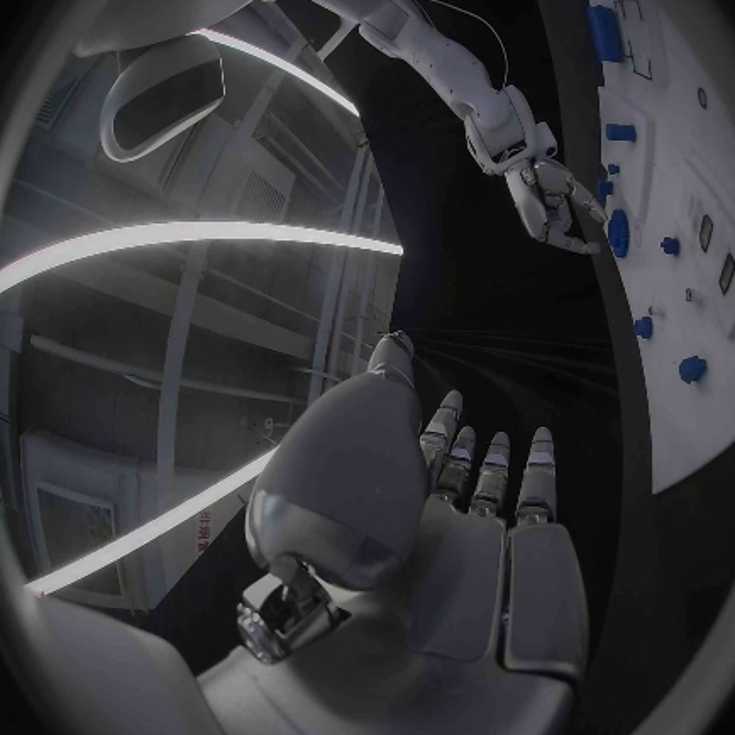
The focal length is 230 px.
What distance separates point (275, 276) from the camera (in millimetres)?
2363

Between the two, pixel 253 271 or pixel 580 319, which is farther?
pixel 253 271

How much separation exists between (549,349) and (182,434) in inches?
111.76

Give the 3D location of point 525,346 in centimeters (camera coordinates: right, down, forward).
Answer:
(66.1, -6.8, 83.1)

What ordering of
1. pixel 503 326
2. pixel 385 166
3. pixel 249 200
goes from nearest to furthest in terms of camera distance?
1. pixel 503 326
2. pixel 385 166
3. pixel 249 200

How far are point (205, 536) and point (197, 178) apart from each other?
279.4cm

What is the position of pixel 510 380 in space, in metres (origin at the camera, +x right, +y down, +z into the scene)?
(0.544, 0.042, 0.781)

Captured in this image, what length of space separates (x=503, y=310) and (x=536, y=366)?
1.085ft

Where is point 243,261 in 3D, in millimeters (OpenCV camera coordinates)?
(-1285, -852, 2102)

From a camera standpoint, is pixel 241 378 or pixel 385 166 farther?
pixel 241 378

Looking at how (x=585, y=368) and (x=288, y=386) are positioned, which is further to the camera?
(x=288, y=386)

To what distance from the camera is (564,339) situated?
0.737 m

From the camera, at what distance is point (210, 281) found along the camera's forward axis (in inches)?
74.26

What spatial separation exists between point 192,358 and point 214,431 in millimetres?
643

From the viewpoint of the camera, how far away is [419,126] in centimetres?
106.3

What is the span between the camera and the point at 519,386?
29.24 inches

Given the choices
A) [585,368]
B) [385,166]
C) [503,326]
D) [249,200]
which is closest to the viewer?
[585,368]

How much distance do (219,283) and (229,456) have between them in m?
1.419

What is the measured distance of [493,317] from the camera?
1.031 meters

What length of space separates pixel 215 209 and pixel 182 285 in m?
0.826

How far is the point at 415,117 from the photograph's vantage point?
3.428 ft

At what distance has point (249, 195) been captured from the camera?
211.8 centimetres

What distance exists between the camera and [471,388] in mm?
873
